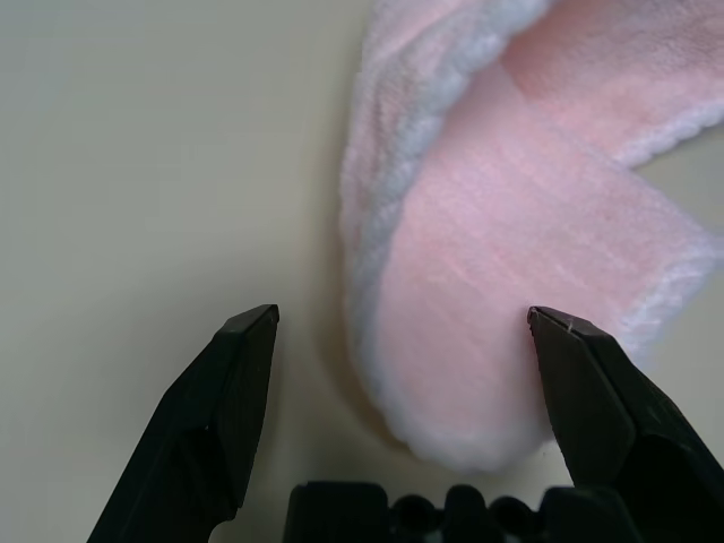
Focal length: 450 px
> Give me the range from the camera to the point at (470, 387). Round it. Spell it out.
Five inches
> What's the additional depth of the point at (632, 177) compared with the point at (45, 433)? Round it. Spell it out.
One inch
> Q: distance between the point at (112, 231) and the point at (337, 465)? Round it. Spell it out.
Four inches
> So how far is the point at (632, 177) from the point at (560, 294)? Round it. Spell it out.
Two inches
